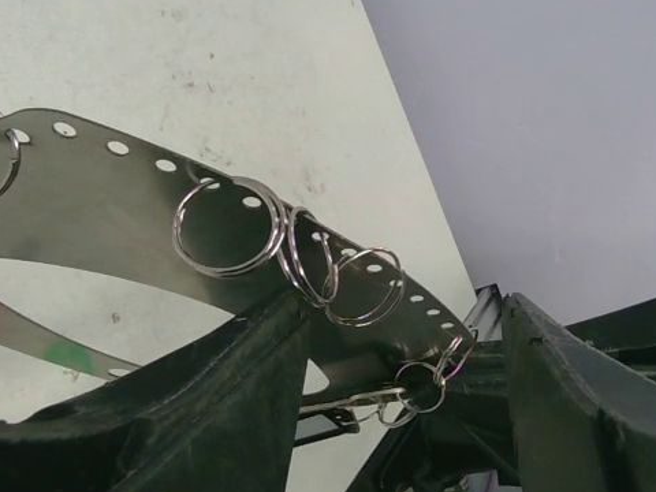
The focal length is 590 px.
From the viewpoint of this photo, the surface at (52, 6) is 36.1 cm away.
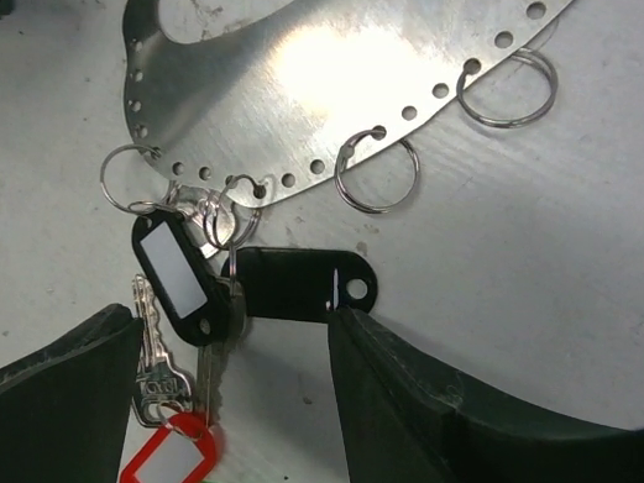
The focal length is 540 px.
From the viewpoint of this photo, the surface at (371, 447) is 10.5 cm away.
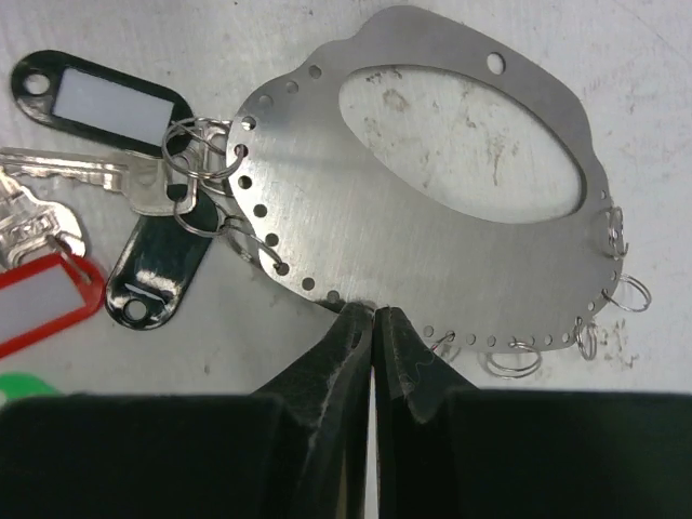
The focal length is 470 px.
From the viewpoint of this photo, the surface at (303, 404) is 7.3 cm away.
